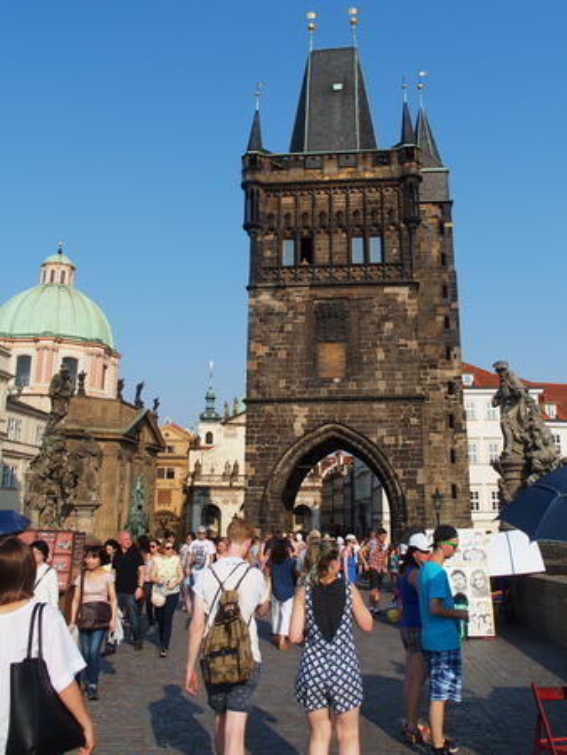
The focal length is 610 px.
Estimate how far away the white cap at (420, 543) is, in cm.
536.1
